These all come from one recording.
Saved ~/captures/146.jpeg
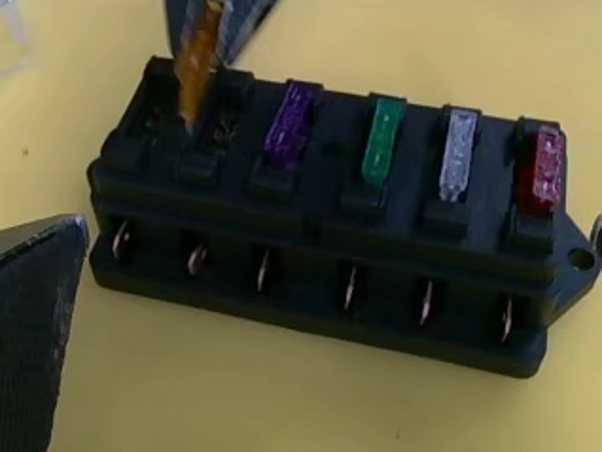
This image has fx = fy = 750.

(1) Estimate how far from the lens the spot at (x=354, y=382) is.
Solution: 15.7 cm
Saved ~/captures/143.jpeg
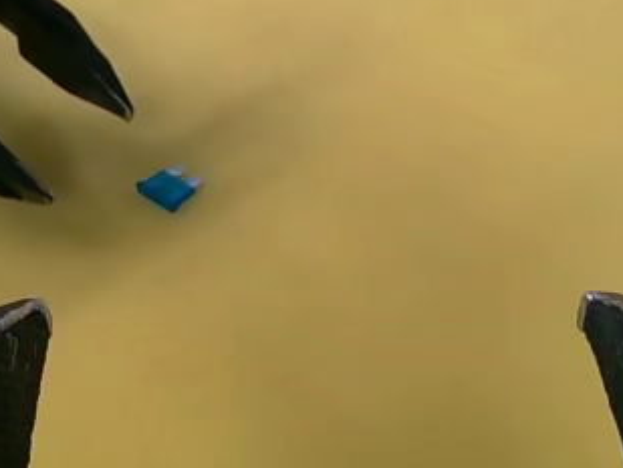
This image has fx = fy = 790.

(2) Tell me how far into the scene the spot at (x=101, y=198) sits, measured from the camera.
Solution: 28.3 cm
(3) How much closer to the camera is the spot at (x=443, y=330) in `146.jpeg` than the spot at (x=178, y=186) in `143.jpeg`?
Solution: 12.4 cm
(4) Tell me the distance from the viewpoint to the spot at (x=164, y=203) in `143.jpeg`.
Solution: 27.5 cm
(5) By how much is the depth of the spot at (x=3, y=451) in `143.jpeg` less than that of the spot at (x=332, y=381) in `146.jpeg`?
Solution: 7.4 cm
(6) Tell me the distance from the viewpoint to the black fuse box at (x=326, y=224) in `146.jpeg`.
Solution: 14.5 cm
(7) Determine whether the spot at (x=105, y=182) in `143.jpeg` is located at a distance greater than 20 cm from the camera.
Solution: Yes
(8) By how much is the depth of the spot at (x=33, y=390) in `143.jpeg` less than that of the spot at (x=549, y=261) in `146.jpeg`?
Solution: 4.5 cm
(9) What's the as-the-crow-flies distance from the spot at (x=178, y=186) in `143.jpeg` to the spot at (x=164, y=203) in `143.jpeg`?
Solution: 0.8 cm
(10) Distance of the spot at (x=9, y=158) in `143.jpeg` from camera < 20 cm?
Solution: No
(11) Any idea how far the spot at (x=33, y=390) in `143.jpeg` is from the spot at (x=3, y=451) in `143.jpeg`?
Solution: 1.5 cm
